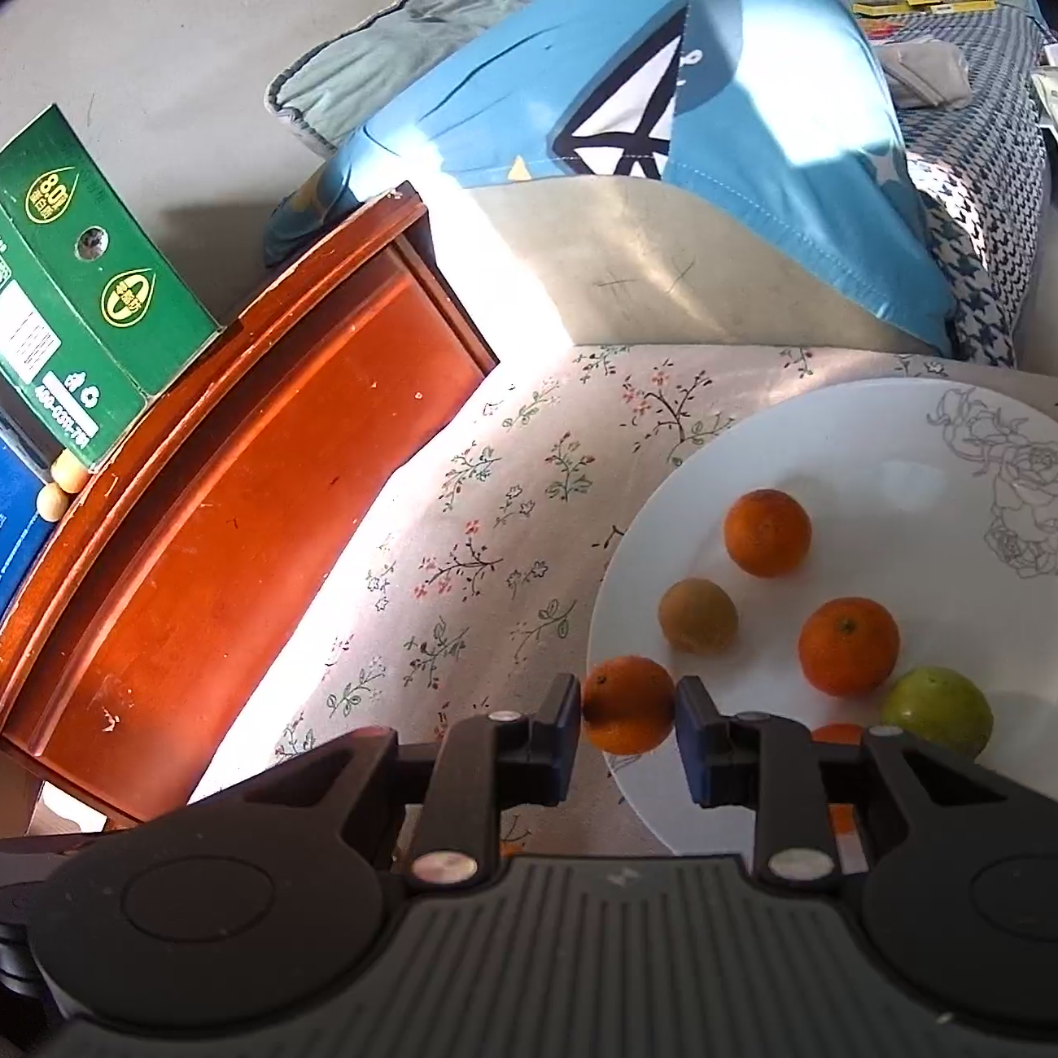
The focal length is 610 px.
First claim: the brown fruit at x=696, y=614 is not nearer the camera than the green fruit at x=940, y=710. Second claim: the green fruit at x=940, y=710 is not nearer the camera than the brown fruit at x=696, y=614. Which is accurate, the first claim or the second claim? the first claim
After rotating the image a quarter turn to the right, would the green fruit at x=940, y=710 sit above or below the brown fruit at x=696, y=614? below
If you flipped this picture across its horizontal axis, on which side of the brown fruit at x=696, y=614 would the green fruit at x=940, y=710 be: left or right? right
